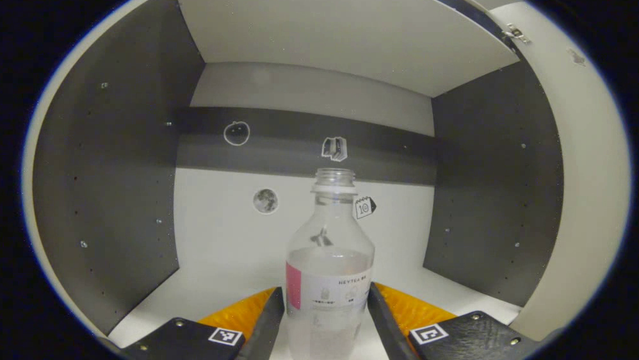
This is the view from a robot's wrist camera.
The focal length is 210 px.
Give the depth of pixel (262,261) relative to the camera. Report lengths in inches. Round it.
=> 12 inches.
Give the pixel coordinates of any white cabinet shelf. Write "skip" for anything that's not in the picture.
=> (211,270)
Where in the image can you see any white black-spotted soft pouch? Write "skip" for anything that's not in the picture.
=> skip
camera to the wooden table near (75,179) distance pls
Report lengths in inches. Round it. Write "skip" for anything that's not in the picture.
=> skip
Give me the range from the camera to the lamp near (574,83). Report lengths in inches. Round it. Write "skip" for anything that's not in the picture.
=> skip
